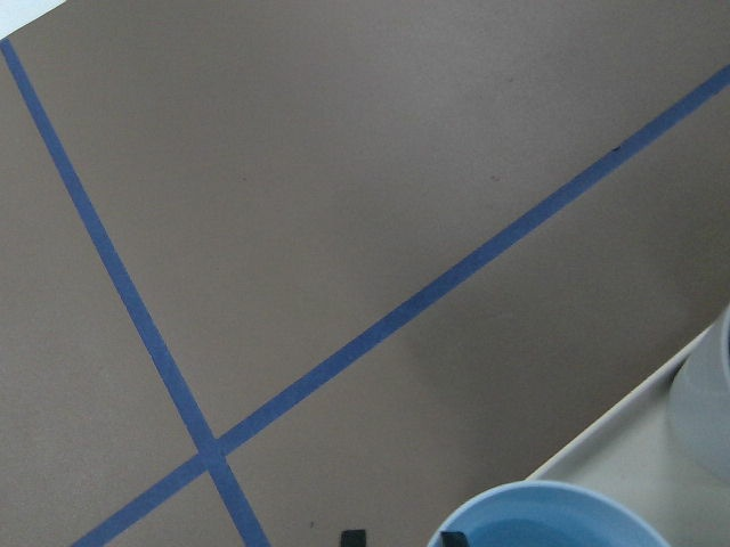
What depth does the camera see the spot at 504,505 at? Answer in centimeters. -> 18.8 cm
Distance from camera: which is greater, the spot at 225,120 or the spot at 687,332? -> the spot at 225,120
distance from the spot at 61,333 to the spot at 372,294? Answer in centimeters. -> 18.3 cm
Any idea how far the spot at 504,505 is from the spot at 86,392? Answer in centimeters. -> 22.5 cm
Determine the distance from the spot at 225,120 to the spot at 485,325. Answer in centimeters. -> 21.8 cm
Has the spot at 372,294 got more than 21 cm of space between it and the camera? Return a boolean. -> true
Pick the nearer of the spot at 485,325 and the spot at 61,333. -> the spot at 485,325
Tell me how far into the scene the spot at 86,392 sits, measured from the camera. Answer in centimeters. -> 28.8 cm
